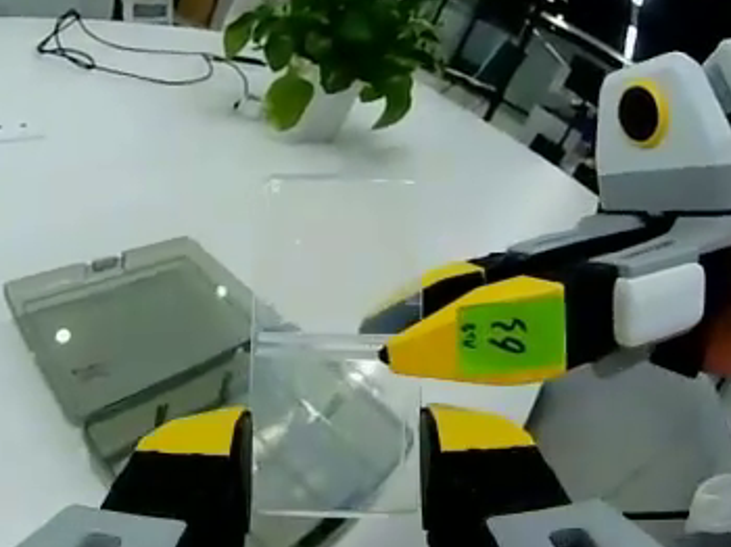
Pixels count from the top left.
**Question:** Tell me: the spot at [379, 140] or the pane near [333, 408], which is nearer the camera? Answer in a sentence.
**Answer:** Comparing the spot at [379, 140] and the pane near [333, 408], the smaller distance from the camera belongs to the pane near [333, 408].

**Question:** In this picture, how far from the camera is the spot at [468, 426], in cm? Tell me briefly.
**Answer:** The depth at the spot at [468, 426] is 9.7 centimetres.

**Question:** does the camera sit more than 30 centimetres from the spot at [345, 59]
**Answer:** Yes.

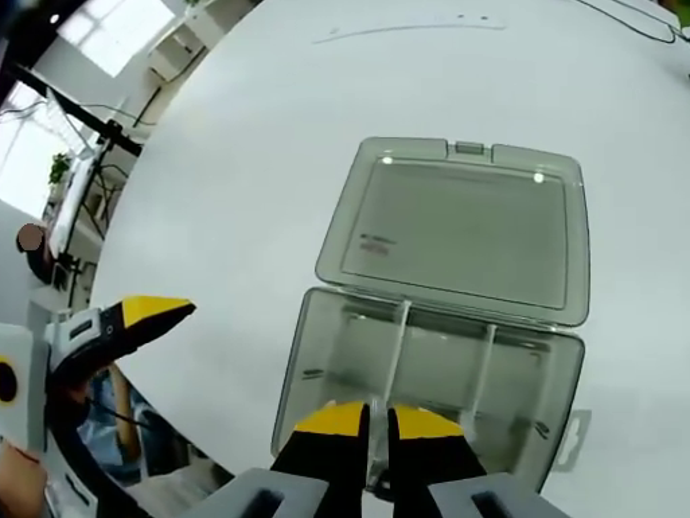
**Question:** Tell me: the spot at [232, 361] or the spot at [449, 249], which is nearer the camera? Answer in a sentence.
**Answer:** Comparing the spot at [232, 361] and the spot at [449, 249], the smaller distance from the camera belongs to the spot at [449, 249].

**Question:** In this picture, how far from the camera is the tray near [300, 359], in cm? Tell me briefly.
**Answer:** The depth at the tray near [300, 359] is 16.3 centimetres.

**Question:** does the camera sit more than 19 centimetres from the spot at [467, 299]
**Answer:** No.

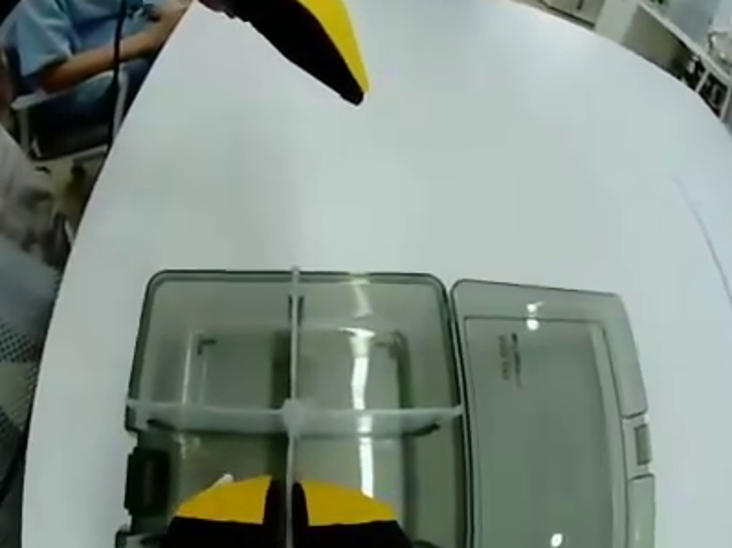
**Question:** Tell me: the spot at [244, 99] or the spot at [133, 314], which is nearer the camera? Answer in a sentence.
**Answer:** Comparing the spot at [244, 99] and the spot at [133, 314], the smaller distance from the camera belongs to the spot at [133, 314].

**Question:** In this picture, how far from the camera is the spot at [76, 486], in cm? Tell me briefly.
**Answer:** The depth at the spot at [76, 486] is 12.0 centimetres.

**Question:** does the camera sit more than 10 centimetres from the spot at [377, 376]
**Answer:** Yes.

